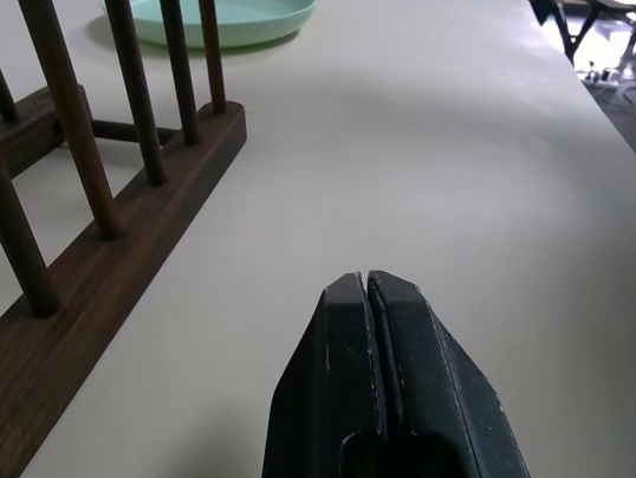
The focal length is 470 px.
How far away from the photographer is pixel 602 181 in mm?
247

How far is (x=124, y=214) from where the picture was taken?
0.593 ft

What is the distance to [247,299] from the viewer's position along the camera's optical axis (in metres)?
0.171

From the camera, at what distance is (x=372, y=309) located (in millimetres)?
81

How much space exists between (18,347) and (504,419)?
12.9 centimetres

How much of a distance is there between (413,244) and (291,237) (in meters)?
0.052

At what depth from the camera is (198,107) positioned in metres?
0.299

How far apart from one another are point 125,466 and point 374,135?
0.703 ft

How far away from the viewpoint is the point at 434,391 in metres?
0.063

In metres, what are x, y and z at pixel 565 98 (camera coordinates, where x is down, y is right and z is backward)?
(-0.102, 0.180, -0.338)

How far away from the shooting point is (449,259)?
190 millimetres

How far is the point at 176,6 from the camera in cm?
19.4

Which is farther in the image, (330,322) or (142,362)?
(142,362)

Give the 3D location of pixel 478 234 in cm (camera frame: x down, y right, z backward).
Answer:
(-0.2, 7.0, -20.5)

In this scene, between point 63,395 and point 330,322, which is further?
point 63,395

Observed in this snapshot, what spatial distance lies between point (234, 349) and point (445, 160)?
163 mm

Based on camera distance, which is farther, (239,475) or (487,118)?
(487,118)
